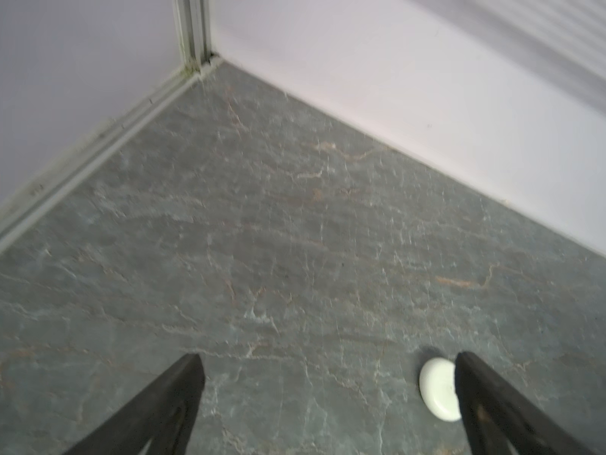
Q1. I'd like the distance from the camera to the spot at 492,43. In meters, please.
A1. Estimated at 0.306 m.

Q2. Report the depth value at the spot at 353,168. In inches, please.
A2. Depth: 14.8 in.

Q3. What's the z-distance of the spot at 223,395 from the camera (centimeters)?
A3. Looks like 21.8 cm.

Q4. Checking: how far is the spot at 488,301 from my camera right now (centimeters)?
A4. Somewhere near 31.9 cm.

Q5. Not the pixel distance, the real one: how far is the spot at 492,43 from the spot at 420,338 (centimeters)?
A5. roughly 35.6 cm

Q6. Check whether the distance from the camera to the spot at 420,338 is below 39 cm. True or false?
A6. true

